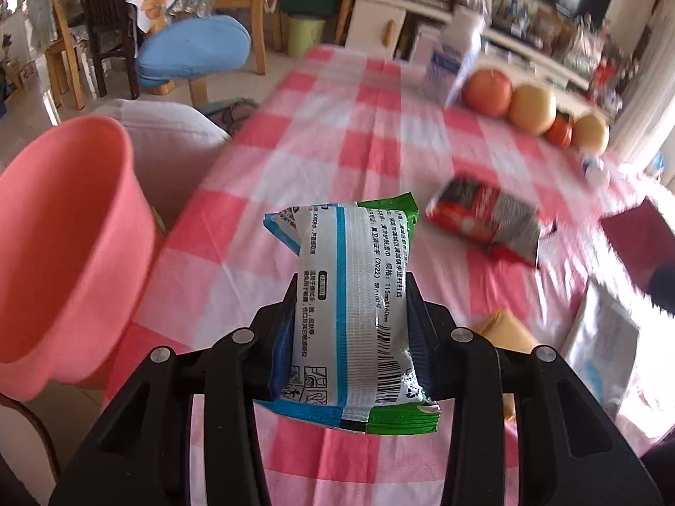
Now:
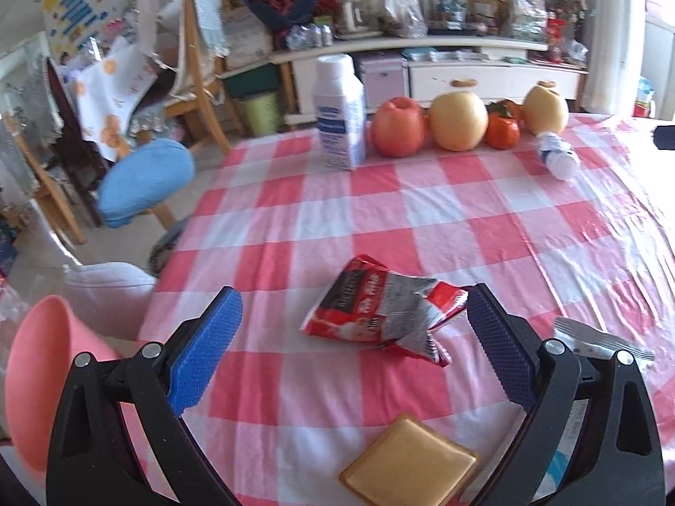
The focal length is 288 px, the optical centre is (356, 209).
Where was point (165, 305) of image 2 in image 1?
[247, 159]
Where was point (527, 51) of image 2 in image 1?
[569, 82]
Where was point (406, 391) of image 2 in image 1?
[500, 291]
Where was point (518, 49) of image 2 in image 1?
[563, 76]
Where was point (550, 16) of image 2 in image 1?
[603, 62]
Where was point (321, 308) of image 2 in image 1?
[442, 201]
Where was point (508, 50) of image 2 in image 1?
[553, 73]
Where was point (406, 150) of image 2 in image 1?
[491, 111]
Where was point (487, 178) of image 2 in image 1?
[545, 161]
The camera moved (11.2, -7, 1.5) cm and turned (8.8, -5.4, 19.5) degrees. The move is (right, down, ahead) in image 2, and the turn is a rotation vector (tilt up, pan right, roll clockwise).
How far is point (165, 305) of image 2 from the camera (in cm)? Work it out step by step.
In image 1: (247, 159)
Lens distortion: too large to triangulate
Depth by eye ≈ 22.1 cm
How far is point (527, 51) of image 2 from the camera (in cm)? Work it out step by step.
In image 1: (569, 82)
Lens distortion: too large to triangulate
Depth by eye ≈ 120.5 cm
